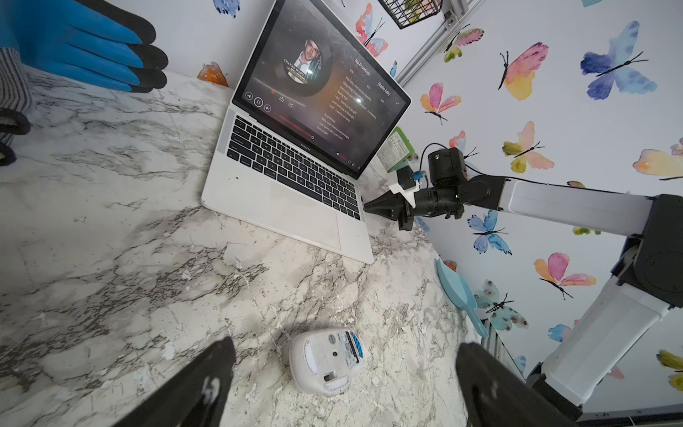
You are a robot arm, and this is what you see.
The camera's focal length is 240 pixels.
What is the separation between the fingertips and the silver laptop near (316, 109)?
[a] 28.8 cm
[b] 43.7 cm
Answer:
[b]
How much does the wrist need to advance for the fingertips to be even with the white computer mouse near (328, 353)?
[a] 11.6 cm
[b] 16.5 cm
Answer:
[a]
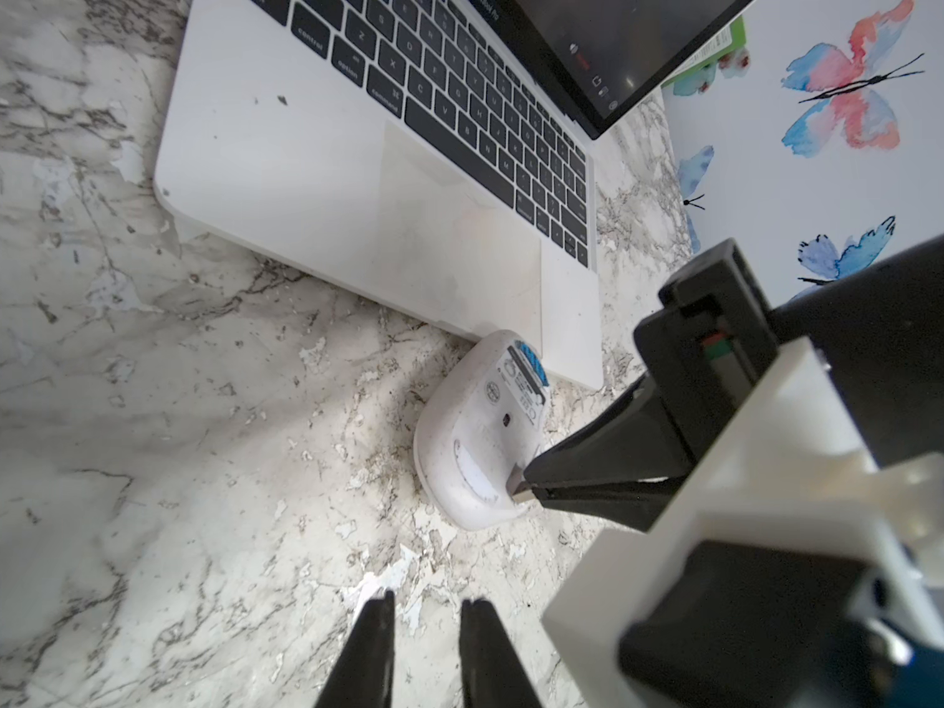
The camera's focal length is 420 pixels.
What is the separation between the fingertips and the trackpad near (456, 260)?
[a] 18.0 cm
[b] 10.0 cm
Answer:
[a]
How much does the wrist need to advance for the fingertips to be even with the laptop near (377, 144)?
[a] 17.0 cm
[b] 36.1 cm
Answer:
[a]
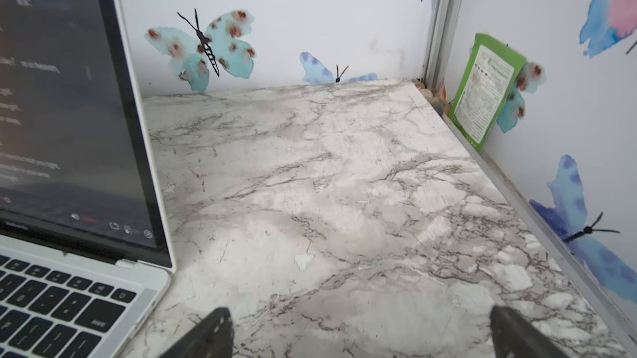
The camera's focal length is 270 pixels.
What is the separation between the fingertips and the laptop near (72, 264)?
[a] 24.9 cm
[b] 11.6 cm
Answer:
[a]
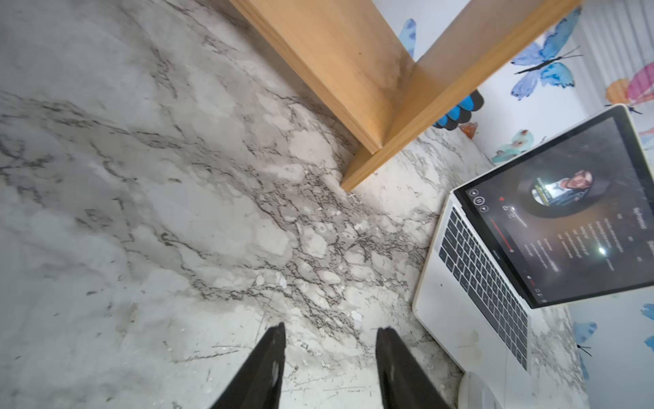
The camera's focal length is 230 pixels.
What is the separation between the fingertips and the laptop near (543, 237)?
[a] 136.2 cm
[b] 42.5 cm
[c] 76.1 cm
[d] 23.8 cm
Answer:
[b]
